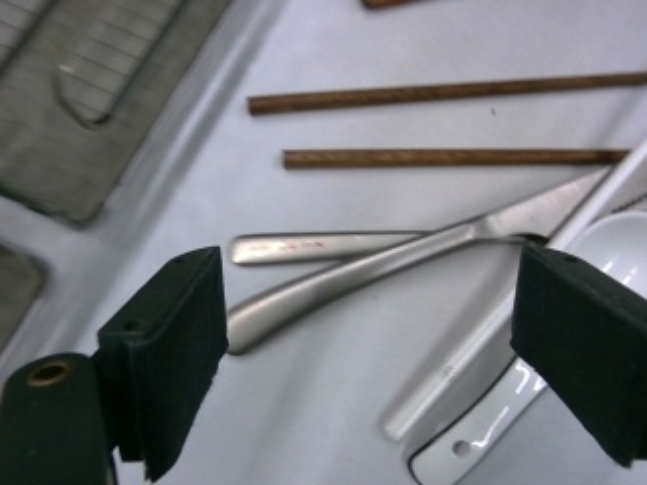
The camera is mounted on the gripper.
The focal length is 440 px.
**How much further from the lens than the steel knife seen at (472, 233) is point (185, 100)? Roughly is fine. Tell me briefly.**
About 3cm further away.

**How much further from the lens than point (83, 114) is point (445, 144)? Roughly is fine. Tell me briefly.**
About 4cm further away.

**How far does the steel fork seen at (312, 245) lie from the point of view of this shot? Roughly is fine. Tell me briefly.**
Estimated at 18cm.

**Where along the depth axis is point (195, 108), counting from the camera? Roughly is fine. Tell me briefly.**
Around 20cm.

